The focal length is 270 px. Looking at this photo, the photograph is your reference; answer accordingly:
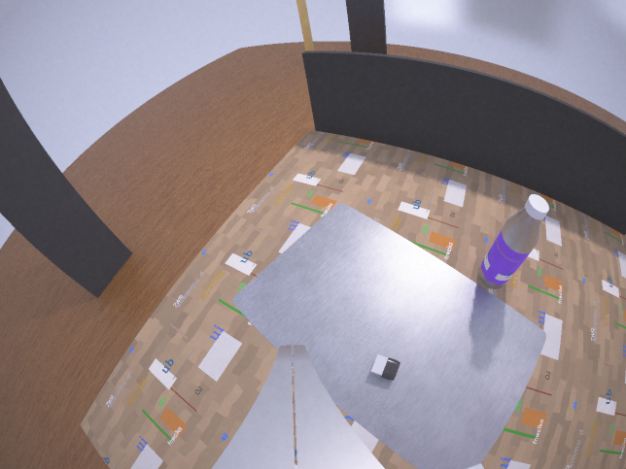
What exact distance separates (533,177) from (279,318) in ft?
2.061

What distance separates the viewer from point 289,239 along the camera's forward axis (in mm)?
475

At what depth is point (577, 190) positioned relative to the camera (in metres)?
0.420

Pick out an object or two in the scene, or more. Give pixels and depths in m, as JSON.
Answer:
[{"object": "bottle", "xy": [513, 243], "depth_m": 0.282}, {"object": "plug", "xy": [386, 367], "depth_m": 0.304}]

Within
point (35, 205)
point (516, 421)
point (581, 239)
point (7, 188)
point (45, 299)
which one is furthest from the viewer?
point (45, 299)

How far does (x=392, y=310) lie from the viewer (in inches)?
14.51

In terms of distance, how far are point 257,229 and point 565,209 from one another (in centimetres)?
67.5

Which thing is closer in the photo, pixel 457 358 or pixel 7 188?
pixel 457 358

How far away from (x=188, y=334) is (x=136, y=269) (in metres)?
1.255

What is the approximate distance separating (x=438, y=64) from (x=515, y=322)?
49.0cm

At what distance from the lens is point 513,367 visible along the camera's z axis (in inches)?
10.97

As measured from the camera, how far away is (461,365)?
300 millimetres

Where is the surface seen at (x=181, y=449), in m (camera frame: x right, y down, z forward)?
(-0.184, 0.301, 0.267)

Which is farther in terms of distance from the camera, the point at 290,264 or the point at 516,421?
the point at 290,264

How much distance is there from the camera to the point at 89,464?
0.633 meters

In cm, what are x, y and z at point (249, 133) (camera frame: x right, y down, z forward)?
(-50.5, -81.5, 205.0)

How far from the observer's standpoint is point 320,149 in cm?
63.5

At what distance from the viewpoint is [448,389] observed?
28.4 cm
